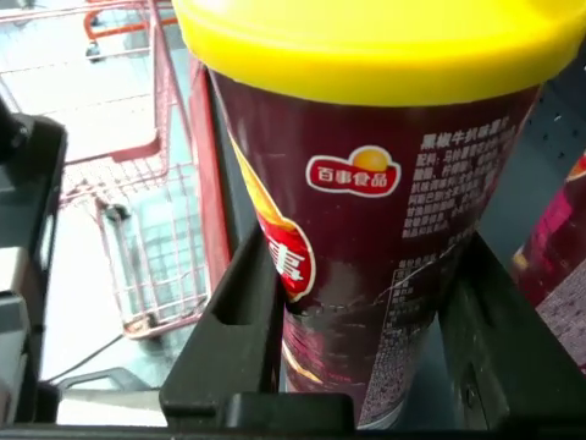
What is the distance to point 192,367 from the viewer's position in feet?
0.256

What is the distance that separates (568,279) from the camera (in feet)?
0.500

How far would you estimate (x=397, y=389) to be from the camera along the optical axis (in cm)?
12.5

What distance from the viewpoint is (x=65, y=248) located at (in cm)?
145.9

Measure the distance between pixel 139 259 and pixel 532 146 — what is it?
50.76 inches

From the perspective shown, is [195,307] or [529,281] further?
[195,307]

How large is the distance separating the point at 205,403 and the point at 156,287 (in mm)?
1334

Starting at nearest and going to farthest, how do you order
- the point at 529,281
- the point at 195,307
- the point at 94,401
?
the point at 529,281, the point at 94,401, the point at 195,307

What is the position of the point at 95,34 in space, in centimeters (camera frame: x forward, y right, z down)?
(218.2, -104.2, -98.5)

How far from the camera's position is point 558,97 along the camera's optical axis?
33.9 centimetres

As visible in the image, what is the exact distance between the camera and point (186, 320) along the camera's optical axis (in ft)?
3.771

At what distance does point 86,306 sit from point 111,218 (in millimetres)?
340

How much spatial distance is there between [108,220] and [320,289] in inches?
61.56

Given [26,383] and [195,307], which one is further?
[195,307]

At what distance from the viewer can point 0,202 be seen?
0.460 meters

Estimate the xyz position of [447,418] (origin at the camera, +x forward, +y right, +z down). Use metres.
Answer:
(0.224, 0.090, 0.115)

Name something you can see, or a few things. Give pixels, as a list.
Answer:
- red wire cart [143, 183]

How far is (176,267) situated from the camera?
1.372 m
